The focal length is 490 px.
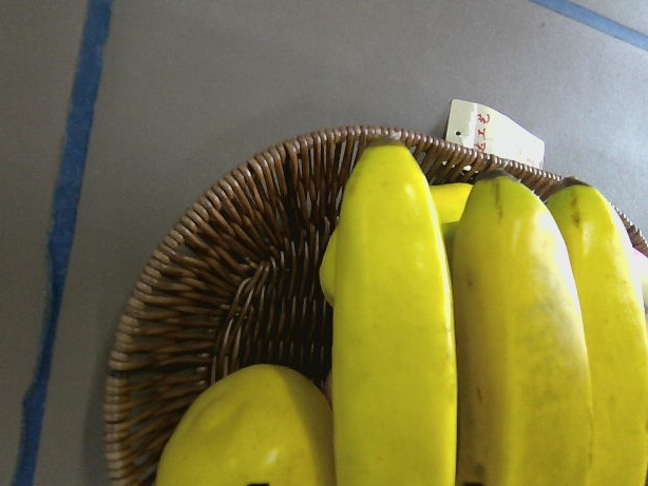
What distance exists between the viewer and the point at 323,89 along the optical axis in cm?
25.0

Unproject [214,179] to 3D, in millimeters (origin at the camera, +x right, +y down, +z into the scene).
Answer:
(-52, -30, 230)

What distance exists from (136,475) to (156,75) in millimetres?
168

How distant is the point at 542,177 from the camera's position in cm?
24.6

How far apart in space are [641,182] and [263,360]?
0.945 feet

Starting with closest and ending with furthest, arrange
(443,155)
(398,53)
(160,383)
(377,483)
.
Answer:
(377,483), (160,383), (443,155), (398,53)

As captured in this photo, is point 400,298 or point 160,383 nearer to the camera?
point 400,298

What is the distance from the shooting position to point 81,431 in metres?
0.21

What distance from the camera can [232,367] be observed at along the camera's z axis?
0.734 ft

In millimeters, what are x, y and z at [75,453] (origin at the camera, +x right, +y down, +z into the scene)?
(-108, 92, 210)

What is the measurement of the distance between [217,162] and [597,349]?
17.6 cm

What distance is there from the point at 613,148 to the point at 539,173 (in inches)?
4.83

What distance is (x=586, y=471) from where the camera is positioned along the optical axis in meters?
0.16

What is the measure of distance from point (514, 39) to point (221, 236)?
219 mm

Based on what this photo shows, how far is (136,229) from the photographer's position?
21.8cm

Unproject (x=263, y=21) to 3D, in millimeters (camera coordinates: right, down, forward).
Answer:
(-30, -108, 238)

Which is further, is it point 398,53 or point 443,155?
point 398,53

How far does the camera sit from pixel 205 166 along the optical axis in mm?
229

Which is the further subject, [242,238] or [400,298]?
[242,238]

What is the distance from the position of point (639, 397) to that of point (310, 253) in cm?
14.4

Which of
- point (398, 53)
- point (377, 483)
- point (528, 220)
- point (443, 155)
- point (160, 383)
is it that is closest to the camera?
point (377, 483)

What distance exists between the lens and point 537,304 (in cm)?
15.7

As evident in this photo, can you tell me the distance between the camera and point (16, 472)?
0.20m
